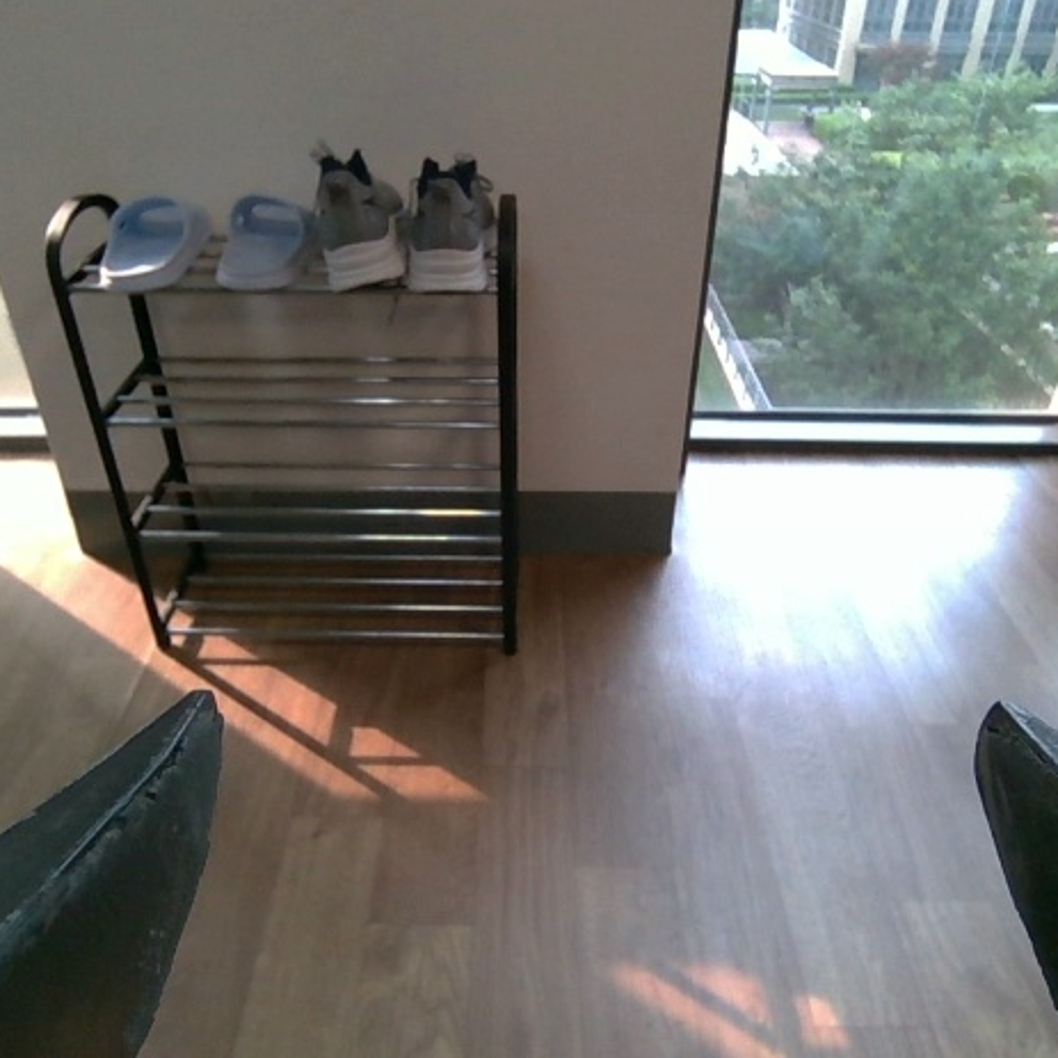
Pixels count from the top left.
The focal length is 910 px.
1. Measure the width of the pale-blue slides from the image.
98 millimetres
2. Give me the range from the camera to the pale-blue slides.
1014 millimetres
